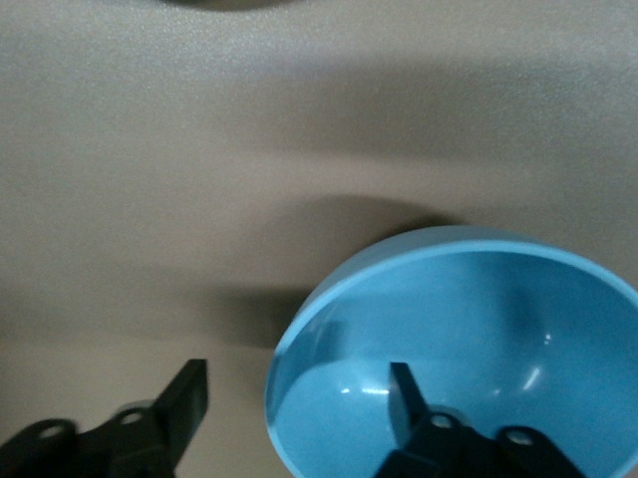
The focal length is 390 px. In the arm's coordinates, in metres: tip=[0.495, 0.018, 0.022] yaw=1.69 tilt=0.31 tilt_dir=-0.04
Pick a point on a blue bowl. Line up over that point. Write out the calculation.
Blue bowl: pixel (514, 333)
Going straight down, the gripper lands at: (297, 389)
Offset right in the picture ≈ 0.096 m
Offset up in the picture ≈ 0.016 m
Picture right, in the arm's axes = (cos(yaw), sin(yaw)) = (cos(1.69), sin(1.69)) = (-0.119, 0.993)
Picture up, in the arm's axes = (-sin(yaw), cos(yaw)) = (-0.993, -0.119)
Move = offset right · picture right + offset up · picture up = 0.096 · (-0.119, 0.993) + 0.016 · (-0.993, -0.119) = (-0.027, 0.093) m
New position = tip + move = (0.495, 0.018) + (-0.027, 0.093) = (0.468, 0.111) m
Length of the move = √((-0.027)² + 0.093²) = 0.097 m
Lined up already (within 0.02 m)? 0.097 ≥ 0.02, so no
